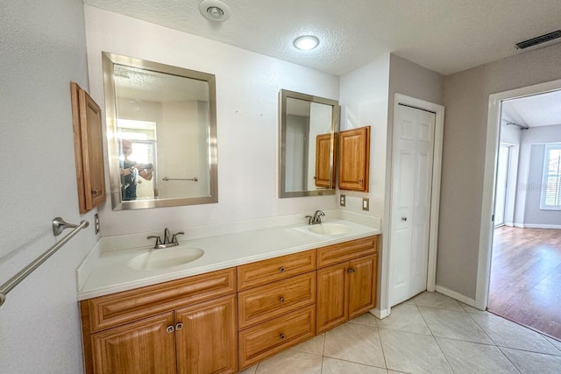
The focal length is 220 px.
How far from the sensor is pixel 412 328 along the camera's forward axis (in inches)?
80.2

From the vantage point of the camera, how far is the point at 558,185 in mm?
5027

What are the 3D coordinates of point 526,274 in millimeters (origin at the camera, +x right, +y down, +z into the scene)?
(3300, 1177, 3002)

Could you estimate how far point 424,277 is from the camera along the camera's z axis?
2643mm

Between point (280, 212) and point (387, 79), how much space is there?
158cm

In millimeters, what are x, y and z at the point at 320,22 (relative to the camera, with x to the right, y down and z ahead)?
(284, -1174, 1593)

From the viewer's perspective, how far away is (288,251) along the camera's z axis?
1623 millimetres

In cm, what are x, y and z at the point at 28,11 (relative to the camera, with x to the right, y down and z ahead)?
(-83, -58, 74)

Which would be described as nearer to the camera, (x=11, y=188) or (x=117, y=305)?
(x=11, y=188)

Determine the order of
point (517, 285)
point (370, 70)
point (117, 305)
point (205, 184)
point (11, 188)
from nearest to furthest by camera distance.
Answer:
point (11, 188)
point (117, 305)
point (205, 184)
point (370, 70)
point (517, 285)

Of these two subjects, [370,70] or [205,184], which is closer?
[205,184]

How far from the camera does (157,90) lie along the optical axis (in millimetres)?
1651

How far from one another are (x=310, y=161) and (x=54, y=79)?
196 cm

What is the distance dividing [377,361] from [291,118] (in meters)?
2.16

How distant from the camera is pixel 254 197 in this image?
2084 millimetres

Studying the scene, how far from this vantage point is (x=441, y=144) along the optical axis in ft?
8.27

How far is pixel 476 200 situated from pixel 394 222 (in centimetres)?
88

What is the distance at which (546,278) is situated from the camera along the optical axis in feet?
9.45

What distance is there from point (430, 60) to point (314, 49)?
118 cm

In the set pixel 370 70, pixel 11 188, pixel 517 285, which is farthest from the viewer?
pixel 517 285

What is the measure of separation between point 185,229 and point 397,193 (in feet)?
6.57

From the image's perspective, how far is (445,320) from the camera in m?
2.14
